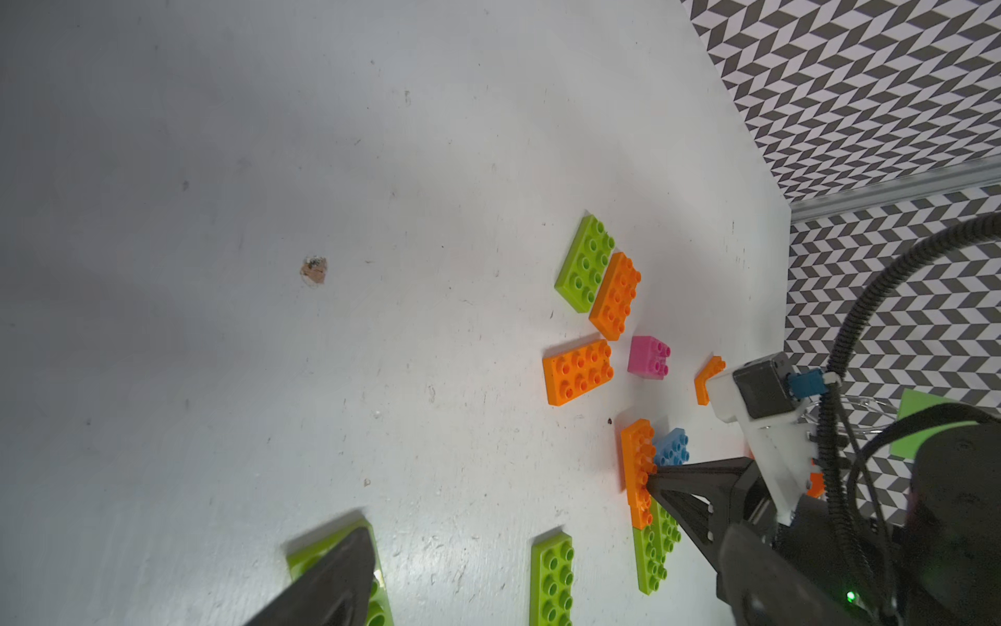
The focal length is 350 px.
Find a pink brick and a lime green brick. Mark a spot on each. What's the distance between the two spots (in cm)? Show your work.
Pink brick: at (648, 350), depth ≈ 30.8 cm
Lime green brick: at (585, 264), depth ≈ 26.1 cm
Gap in the image plane ≈ 8.7 cm
Depth gap = 30.8 − 26.1 = 4.7 cm
Straight-line distance = √(gap in the image plane² + depth gap²) = √(8.7² + 4.7²) = 9.9 cm
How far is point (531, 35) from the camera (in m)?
0.24
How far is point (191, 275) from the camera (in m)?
0.13
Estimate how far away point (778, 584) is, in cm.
7.1
